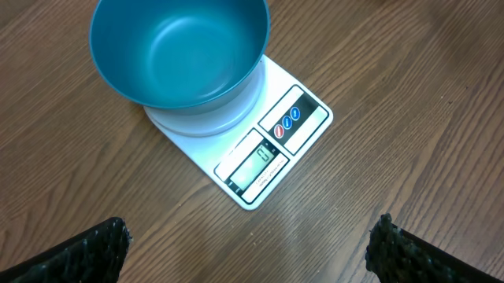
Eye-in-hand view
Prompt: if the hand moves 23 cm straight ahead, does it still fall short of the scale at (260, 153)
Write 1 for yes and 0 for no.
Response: 0

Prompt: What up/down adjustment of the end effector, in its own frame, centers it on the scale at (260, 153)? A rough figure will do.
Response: 6 cm down.

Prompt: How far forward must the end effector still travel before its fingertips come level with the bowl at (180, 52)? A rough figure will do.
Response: 24 cm.

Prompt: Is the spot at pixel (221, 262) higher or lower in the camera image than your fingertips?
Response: Lower.

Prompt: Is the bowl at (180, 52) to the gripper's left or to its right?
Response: Left.

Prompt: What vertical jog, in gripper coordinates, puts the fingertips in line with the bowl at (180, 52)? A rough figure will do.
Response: 4 cm up.

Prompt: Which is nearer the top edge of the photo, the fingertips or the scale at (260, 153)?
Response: The scale at (260, 153).

